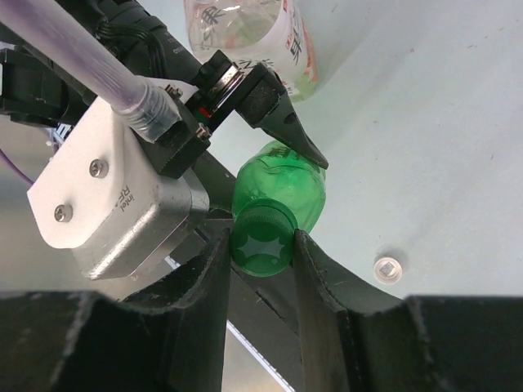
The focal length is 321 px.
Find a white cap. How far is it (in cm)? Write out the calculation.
Position in the image: (388, 268)
Endpoints: (378, 260), (397, 280)
Size in the image = √((397 - 378)² + (280 - 260)²) = 28 px
True size ≈ 3.2 cm
Depth = focal length × true size / size in the image = 321 × 3.2 / 28 = 36.7 cm
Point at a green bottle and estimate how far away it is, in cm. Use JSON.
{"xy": [282, 184], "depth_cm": 18.8}
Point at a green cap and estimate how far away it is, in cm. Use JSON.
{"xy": [263, 238], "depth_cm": 13.5}
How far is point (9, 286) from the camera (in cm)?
57.3
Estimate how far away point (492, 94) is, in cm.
33.0
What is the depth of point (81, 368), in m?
0.03
